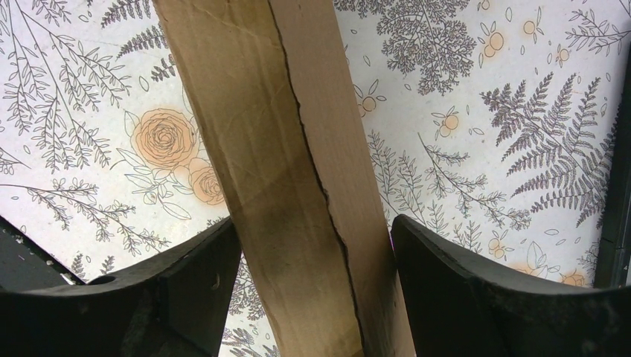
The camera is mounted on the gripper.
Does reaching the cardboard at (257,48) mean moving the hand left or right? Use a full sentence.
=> To line up with the cardboard at (257,48), the gripper must shift left.
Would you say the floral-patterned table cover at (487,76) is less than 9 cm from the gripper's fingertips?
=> no
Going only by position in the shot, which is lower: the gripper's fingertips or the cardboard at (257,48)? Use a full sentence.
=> In the shot, the gripper's fingertips appear lower than the cardboard at (257,48).
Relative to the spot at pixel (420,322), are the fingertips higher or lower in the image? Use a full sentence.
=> In the image, the fingertips appear higher than the spot at pixel (420,322).
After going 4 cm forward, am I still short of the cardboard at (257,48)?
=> no
